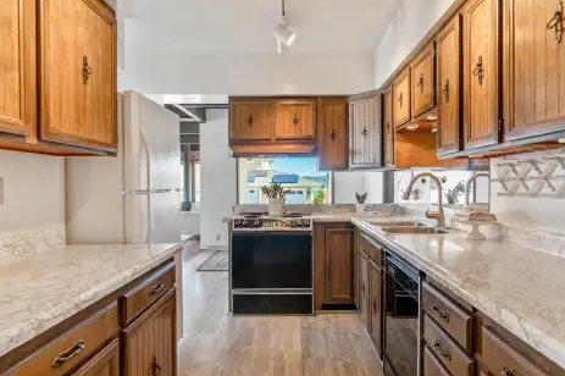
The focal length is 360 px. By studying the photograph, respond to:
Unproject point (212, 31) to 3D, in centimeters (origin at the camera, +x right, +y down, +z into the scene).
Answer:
(-71, -161, 374)

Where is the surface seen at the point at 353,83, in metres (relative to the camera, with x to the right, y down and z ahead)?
(0.85, -1.25, 4.32)

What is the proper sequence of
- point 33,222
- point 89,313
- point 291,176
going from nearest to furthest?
point 89,313
point 33,222
point 291,176

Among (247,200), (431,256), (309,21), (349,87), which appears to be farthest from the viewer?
(247,200)

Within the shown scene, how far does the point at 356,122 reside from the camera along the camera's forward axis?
3.92 meters

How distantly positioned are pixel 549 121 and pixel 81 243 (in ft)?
8.02

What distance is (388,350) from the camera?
2311mm

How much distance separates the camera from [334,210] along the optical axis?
430 cm

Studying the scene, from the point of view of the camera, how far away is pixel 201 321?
3485 mm

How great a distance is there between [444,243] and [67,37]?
2.15 m

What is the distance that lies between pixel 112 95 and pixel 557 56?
213cm

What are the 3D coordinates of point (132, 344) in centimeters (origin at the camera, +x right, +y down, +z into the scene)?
(-64, 67, 156)

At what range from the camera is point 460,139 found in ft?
6.45

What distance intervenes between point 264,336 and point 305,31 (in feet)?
9.81

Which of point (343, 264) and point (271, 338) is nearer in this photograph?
point (271, 338)

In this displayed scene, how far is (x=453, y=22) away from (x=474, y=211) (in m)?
1.11

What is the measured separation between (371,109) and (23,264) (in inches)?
122

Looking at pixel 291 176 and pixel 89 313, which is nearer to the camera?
pixel 89 313

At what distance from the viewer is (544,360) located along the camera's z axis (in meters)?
0.84

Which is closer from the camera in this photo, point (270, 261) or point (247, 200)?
point (270, 261)

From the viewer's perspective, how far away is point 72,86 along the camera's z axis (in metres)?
1.74

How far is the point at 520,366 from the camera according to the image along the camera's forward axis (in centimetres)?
92

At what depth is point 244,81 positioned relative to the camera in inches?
170
